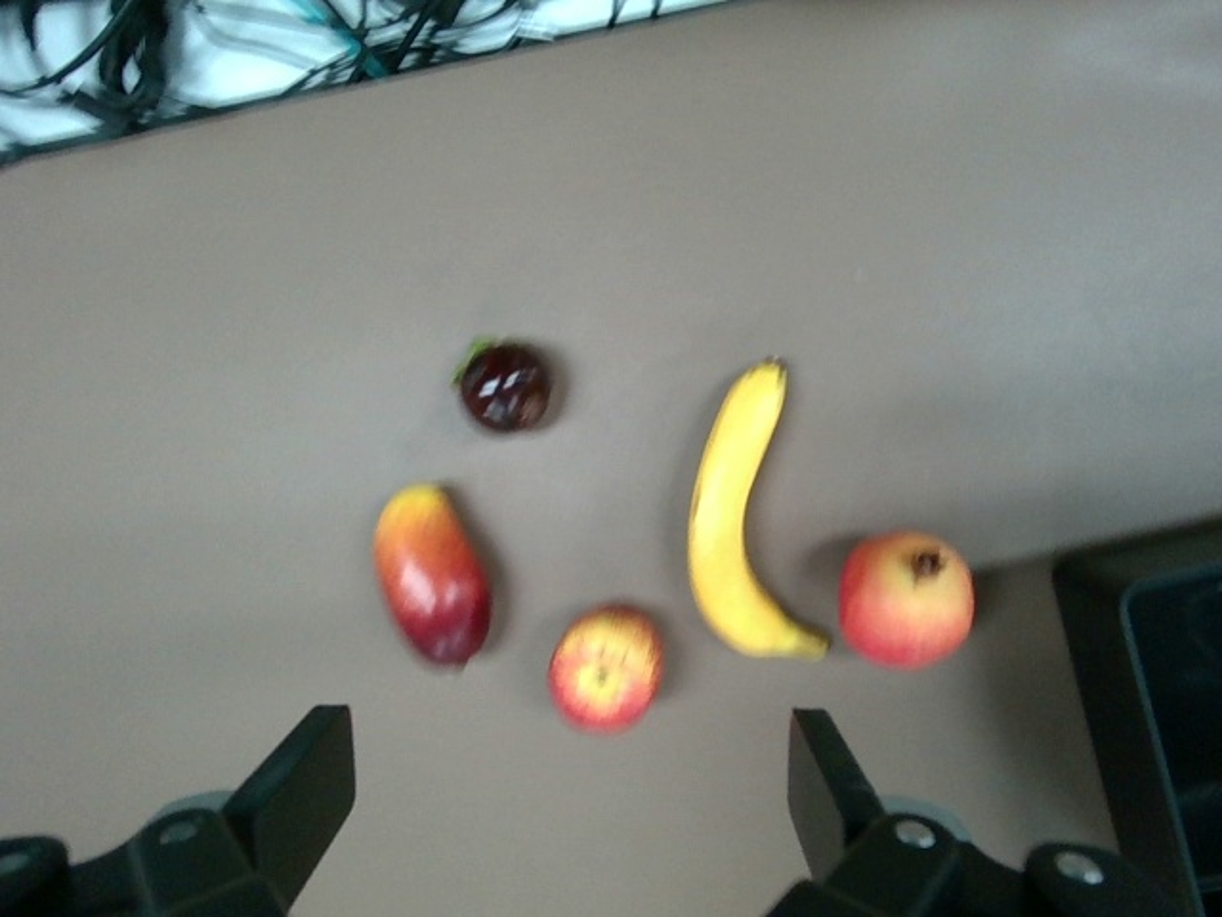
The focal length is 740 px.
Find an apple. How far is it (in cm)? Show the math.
Location: (606, 669)
Endpoints: (606, 608), (606, 732)
Size in the image = 732 - 608 = 124 px
Real size ≈ 7.5 cm
Distance = focal length * real size / size in the image = 740 * 7.5 / 124 = 44.8 cm
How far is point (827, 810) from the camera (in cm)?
12.1
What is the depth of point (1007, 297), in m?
0.460
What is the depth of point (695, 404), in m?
0.491
